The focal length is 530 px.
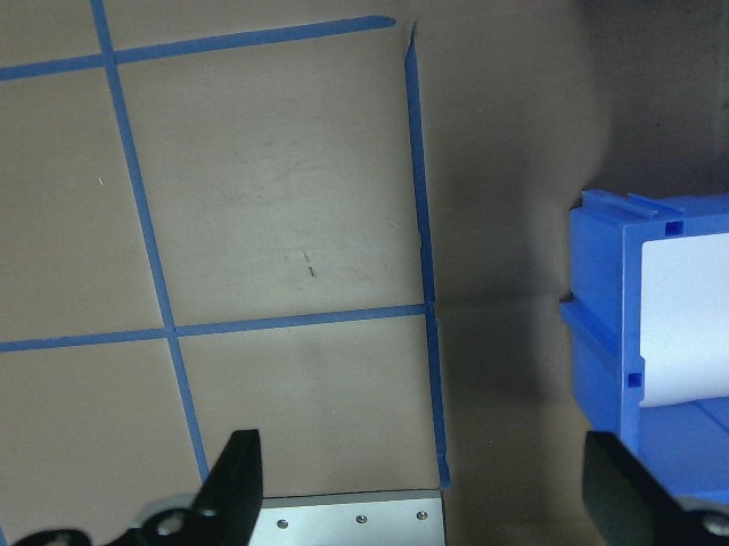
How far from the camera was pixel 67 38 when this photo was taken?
41.8cm

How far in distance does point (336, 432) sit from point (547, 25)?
1.295 ft

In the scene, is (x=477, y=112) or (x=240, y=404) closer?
(x=477, y=112)

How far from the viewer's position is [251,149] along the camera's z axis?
17.16 inches

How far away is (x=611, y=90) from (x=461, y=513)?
41.1 centimetres

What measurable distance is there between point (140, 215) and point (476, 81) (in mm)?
303

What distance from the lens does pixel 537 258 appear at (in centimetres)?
45.0

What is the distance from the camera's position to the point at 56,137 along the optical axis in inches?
17.35

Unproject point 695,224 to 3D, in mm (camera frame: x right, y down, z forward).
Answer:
(190, -28, 306)

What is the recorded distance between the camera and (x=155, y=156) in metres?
0.442

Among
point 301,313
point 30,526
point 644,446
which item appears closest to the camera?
point 644,446

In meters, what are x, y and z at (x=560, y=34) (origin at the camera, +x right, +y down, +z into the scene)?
(0.146, -0.182, 0.400)

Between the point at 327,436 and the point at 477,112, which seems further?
the point at 327,436

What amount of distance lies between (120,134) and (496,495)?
1.564 ft

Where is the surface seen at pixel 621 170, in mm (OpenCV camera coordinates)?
(204, -84, 426)

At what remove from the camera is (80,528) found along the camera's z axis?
1.817ft

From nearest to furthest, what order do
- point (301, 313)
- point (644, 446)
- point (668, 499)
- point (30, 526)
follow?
point (668, 499) < point (644, 446) < point (301, 313) < point (30, 526)

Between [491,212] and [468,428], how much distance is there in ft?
0.676

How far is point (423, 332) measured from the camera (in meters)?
0.473

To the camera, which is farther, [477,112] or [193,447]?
[193,447]

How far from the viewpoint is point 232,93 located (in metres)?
0.424

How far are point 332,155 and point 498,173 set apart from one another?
0.137 meters

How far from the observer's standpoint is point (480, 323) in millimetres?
469
